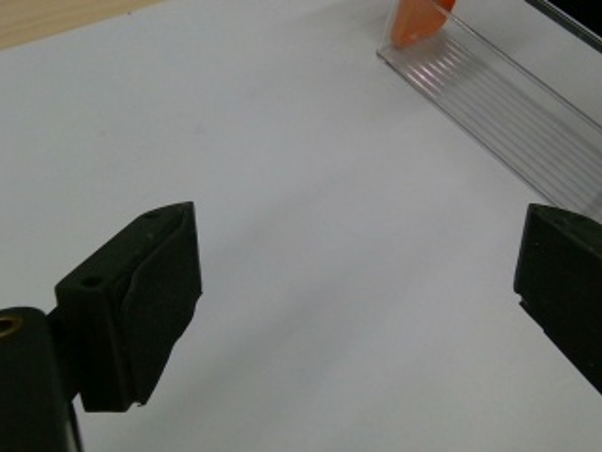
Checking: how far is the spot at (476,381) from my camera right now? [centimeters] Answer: About 23.5 cm.
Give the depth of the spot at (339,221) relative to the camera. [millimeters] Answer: About 279 mm.
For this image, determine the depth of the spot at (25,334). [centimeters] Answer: About 6.4 cm.
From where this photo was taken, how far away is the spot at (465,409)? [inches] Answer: About 8.9 in.
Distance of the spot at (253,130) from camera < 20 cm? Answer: No.
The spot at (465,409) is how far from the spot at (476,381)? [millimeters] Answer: About 19 mm.
